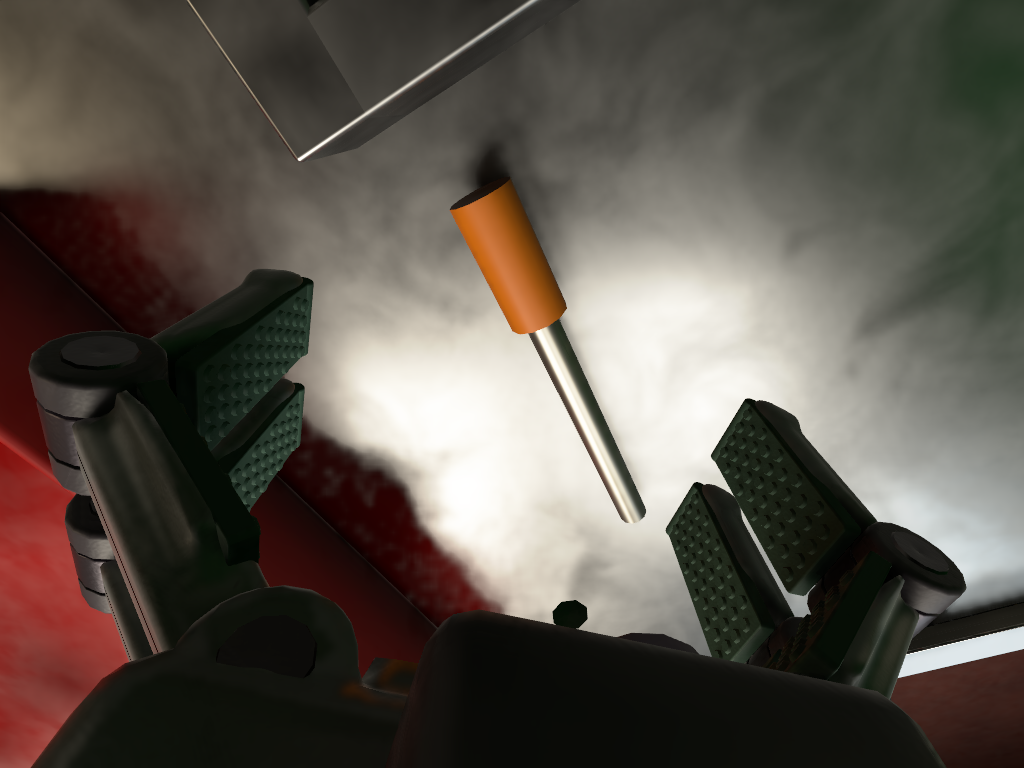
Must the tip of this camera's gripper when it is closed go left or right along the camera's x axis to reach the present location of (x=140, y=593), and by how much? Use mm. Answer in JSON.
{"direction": "left", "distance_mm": 40}

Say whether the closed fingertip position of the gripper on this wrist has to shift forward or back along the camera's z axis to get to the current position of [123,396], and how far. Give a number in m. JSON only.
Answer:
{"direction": "back", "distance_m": 0.067}

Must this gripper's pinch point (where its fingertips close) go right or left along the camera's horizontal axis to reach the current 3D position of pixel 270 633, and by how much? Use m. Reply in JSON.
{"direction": "left", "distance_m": 0.023}

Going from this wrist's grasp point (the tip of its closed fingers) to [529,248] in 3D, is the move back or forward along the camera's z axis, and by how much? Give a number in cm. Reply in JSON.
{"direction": "forward", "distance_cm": 6.6}

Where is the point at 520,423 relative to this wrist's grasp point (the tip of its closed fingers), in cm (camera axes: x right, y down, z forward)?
(0.4, 1.2, 13.9)

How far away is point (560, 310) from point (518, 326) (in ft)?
0.065

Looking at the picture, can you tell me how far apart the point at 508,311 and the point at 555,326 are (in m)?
0.024

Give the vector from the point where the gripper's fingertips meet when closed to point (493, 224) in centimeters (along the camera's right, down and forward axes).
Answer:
(-0.8, -7.3, 5.7)

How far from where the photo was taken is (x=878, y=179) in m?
0.208

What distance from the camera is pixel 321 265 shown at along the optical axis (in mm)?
233

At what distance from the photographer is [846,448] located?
27.7cm

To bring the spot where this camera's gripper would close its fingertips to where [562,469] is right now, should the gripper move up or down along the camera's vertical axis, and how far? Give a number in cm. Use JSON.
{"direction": "down", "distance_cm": 4.0}

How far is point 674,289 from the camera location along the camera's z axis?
0.768 feet

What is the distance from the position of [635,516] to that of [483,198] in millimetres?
195

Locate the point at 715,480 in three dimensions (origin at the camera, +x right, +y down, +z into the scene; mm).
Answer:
(120, 57, 291)

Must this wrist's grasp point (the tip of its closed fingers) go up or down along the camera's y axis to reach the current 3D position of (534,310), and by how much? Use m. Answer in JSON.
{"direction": "up", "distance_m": 0.042}

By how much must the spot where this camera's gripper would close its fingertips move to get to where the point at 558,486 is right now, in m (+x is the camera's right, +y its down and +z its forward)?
(0.028, 0.052, 0.160)

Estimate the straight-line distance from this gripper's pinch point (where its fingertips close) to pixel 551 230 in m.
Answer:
0.118

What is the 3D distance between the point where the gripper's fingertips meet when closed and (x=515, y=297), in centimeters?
8.7

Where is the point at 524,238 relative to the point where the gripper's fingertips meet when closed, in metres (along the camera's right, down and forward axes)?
(0.005, -0.069, 0.064)
